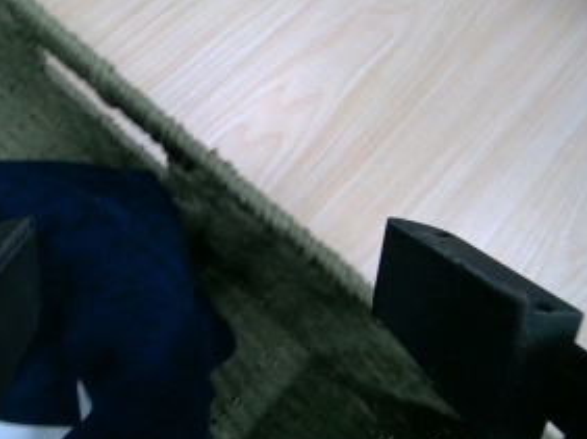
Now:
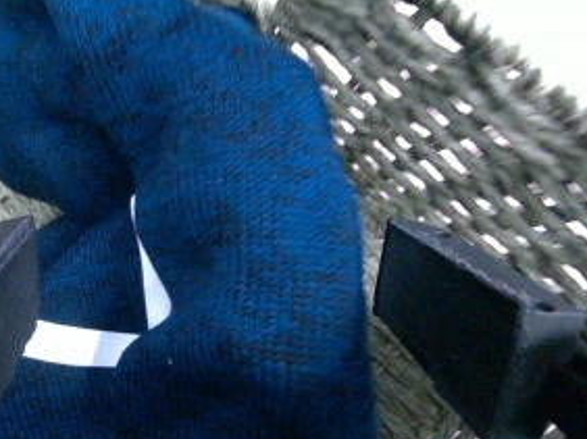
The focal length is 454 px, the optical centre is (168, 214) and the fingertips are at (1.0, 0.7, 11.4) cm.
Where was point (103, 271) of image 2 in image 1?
[47, 381]
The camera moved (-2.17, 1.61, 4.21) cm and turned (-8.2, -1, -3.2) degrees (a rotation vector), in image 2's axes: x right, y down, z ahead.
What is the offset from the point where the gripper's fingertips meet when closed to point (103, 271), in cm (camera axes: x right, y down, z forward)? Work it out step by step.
Same point in image 1: (47, 381)
Lens distortion: small
Without the rotation = (47, 381) rotated by (8.2, 1, 3.2) degrees = (53, 304)
Shift in x = 53 - 103 = -50 px
Pixels from centre = 53 - 168 = -115 px
Depth = (focal length * move right - pixels from centre * move ahead) / shift = (454 * (-2.17) - (-115) * 4.21) / (-50) = (-985.18 - (-484.15)) / (-50) = -501.03 / (-50) = 10.0 cm
Right of the camera = (x - centre x) * depth / focal length = (103 - 168) * 10.0 / 454 = -1.4 cm
Down from the camera = (y - centre y) * depth / focal length = (271 - 214) * 10.0 / 454 = 1.3 cm
From the fingertips = (right, down, depth) - fingertips = (-1.4, 1.3, 10.0) - (1.0, 0.7, 11.4) = (-2.4, 0.6, -1.4) cm
Between the fingers? maybe
